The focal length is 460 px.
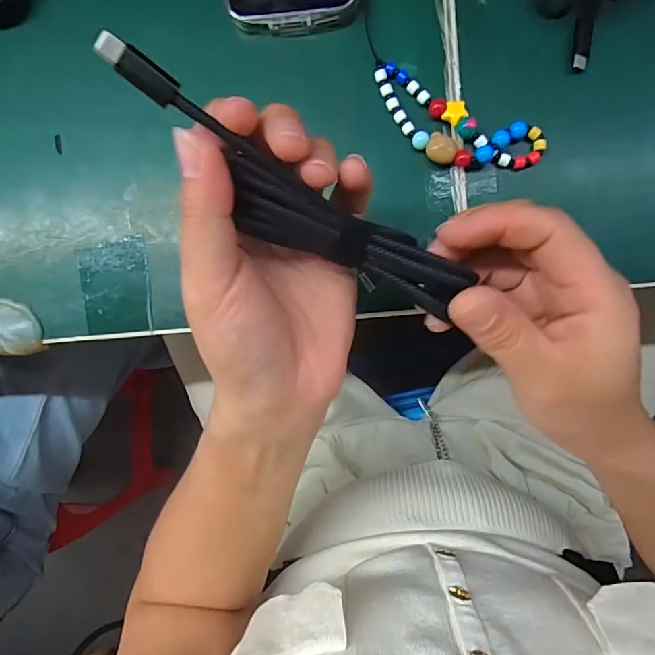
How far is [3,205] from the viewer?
0.294 meters

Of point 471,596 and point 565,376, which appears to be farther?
point 471,596

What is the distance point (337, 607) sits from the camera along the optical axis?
0.237m

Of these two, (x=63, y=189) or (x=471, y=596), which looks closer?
(x=471, y=596)

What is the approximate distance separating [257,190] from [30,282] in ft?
0.706

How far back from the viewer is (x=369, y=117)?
26.7 cm

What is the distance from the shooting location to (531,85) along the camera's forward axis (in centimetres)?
25.7

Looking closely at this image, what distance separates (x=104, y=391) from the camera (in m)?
0.602

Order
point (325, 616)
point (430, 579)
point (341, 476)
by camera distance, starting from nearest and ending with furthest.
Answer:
point (325, 616), point (430, 579), point (341, 476)

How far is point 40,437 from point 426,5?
57.6 centimetres

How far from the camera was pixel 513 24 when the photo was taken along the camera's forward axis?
25.8 centimetres

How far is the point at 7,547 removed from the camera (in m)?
0.549

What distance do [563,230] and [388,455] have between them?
313 mm

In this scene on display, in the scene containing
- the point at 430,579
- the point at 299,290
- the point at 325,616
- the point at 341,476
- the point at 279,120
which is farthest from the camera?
the point at 341,476

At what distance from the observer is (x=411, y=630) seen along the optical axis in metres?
0.235

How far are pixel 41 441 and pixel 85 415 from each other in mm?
58

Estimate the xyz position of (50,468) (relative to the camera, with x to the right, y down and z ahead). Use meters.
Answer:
(-0.346, 0.176, 0.571)

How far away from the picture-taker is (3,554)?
0.549 m

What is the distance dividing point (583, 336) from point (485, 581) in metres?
0.175

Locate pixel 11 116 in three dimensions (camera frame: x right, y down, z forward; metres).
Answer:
(-0.200, -0.134, 0.289)

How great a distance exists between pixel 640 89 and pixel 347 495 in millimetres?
352

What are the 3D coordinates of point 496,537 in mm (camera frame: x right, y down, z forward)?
(124, 154, 336)

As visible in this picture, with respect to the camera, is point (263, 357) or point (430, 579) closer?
point (263, 357)
